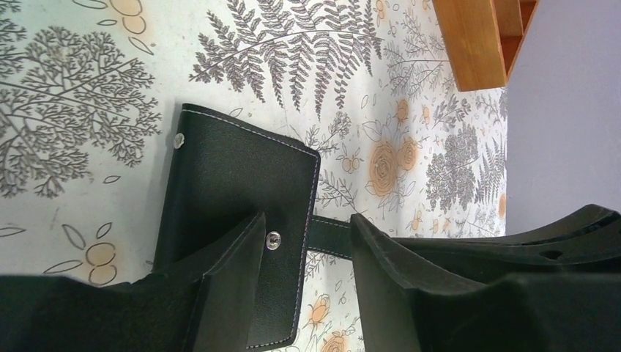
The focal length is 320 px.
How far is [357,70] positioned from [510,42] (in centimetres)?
25.0

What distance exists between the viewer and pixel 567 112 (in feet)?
1.61

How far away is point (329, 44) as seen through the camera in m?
0.20

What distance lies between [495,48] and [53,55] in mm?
336

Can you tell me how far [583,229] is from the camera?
159 mm

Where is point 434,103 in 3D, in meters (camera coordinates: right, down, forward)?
(0.122, -0.075, 0.314)

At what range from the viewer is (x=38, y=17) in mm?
102

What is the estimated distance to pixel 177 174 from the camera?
5.08 inches

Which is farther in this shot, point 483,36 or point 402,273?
point 483,36

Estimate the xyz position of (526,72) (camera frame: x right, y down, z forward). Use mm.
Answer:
(354, -176, 514)

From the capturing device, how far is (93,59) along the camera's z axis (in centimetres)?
11.3

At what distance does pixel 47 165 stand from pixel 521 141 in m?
0.63

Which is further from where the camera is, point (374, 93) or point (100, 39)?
point (374, 93)

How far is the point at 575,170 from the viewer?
0.50 metres

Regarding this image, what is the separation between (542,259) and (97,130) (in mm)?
198

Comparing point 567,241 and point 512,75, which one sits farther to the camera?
point 512,75

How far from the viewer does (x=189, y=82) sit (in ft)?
0.45
